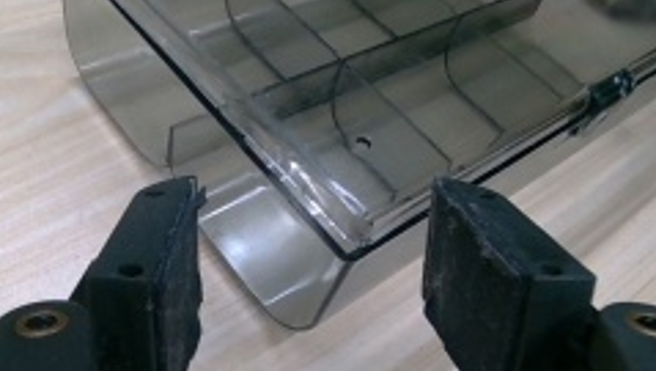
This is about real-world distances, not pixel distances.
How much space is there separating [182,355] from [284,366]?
63 mm

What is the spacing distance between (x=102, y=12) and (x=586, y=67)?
0.191m

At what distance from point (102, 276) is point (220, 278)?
0.278 ft

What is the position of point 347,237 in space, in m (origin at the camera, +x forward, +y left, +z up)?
(0.117, -0.004, -0.010)

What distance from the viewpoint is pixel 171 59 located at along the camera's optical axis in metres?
0.137

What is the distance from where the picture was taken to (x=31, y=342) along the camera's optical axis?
0.065 metres

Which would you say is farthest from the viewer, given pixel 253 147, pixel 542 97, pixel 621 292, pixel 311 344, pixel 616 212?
pixel 542 97

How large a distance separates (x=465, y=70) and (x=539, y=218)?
65mm

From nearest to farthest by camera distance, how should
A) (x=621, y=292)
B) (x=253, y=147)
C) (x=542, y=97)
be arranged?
(x=253, y=147), (x=621, y=292), (x=542, y=97)

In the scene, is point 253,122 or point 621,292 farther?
point 621,292

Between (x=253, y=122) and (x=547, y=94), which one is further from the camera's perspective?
(x=547, y=94)

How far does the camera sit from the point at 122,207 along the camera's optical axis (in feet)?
0.534

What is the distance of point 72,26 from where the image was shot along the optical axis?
0.566 feet

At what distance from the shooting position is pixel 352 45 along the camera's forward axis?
23.6cm

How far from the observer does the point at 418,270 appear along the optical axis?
177 mm

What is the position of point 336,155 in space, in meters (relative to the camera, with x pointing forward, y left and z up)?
(0.192, -0.002, 0.009)

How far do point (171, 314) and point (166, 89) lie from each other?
7.7 cm

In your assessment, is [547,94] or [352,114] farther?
[547,94]

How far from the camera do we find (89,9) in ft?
0.520

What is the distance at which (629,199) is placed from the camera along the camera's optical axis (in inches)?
8.83

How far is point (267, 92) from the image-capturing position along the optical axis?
0.549 feet

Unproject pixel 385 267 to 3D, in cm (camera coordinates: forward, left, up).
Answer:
(14.6, -1.4, -2.0)
